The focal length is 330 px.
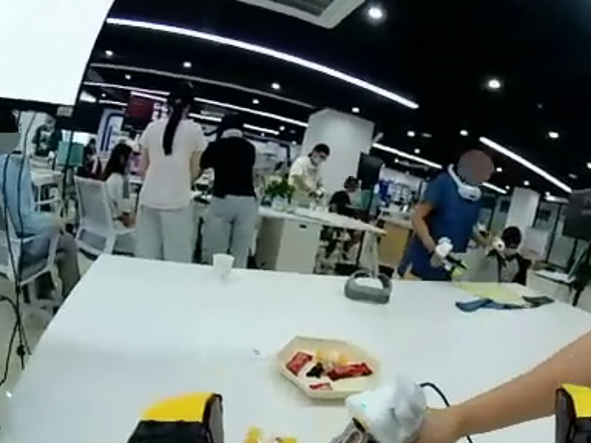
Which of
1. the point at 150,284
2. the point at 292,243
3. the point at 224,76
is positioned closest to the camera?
the point at 150,284

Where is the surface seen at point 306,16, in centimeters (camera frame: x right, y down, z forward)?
(-2.2, -173.6, 239.9)

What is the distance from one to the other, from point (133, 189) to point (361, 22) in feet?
8.62

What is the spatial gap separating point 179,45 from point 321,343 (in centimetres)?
524.0

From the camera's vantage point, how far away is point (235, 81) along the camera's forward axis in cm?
557.4

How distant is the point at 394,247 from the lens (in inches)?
190.22

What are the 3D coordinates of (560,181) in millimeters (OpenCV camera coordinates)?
(4622, -819, 4363)

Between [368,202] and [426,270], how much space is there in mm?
2773

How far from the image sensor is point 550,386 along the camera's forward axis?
25.1cm

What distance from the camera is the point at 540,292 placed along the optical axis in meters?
1.63

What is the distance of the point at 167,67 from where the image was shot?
5.14 metres

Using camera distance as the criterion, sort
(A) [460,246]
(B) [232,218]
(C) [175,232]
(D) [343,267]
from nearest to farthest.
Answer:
(A) [460,246] < (C) [175,232] < (B) [232,218] < (D) [343,267]

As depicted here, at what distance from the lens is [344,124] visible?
5623 mm

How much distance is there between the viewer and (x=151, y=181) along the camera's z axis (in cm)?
189.0

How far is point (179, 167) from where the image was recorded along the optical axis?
191.7 centimetres

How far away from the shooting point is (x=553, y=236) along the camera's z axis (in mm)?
4274

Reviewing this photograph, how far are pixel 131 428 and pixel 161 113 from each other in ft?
9.46

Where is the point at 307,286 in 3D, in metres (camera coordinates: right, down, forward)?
(0.041, 0.231, 1.161)

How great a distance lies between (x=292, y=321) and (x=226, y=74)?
5700mm

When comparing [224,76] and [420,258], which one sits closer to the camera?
[420,258]

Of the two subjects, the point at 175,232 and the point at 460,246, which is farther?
the point at 175,232

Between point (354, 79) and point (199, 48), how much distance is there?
2.56m

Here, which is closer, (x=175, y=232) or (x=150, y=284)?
(x=150, y=284)
